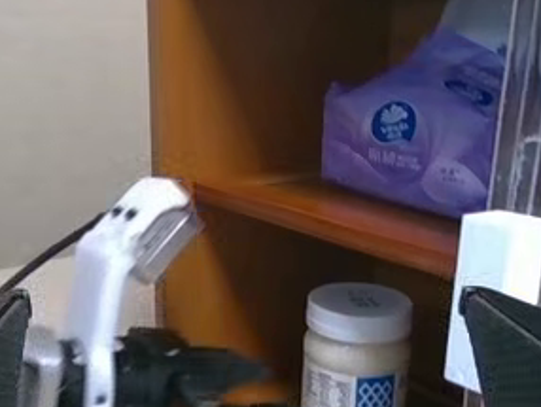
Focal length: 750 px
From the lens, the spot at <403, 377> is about 38 cm away.
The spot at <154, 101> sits 39 cm from the camera.
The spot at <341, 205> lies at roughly 35 cm from the camera.
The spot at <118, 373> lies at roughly 32 cm from the camera.
